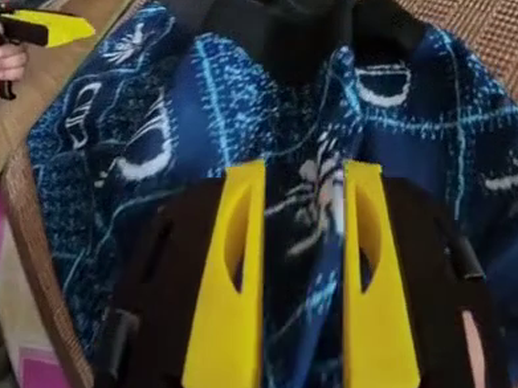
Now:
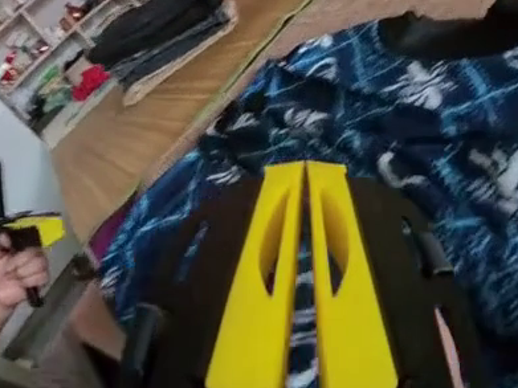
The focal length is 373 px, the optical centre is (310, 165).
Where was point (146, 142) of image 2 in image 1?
[25, 99]
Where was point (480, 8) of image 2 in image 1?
out of view
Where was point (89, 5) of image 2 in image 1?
out of view
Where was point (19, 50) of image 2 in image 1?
out of view
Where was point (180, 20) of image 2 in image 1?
out of view
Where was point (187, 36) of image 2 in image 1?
out of view
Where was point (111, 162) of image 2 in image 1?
[0, 109]
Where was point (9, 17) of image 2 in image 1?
out of view
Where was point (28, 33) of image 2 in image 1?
out of view
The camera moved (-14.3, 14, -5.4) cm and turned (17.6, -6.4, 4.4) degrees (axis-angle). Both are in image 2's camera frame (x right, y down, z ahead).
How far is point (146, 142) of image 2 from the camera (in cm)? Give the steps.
Same point in image 1: (25, 99)
Lens distortion: too large to triangulate
Estimated depth ≈ 68.9 cm
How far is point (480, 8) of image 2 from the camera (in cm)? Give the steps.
Same point in image 1: out of view, so can't triangulate
Estimated depth ≈ 42.3 cm
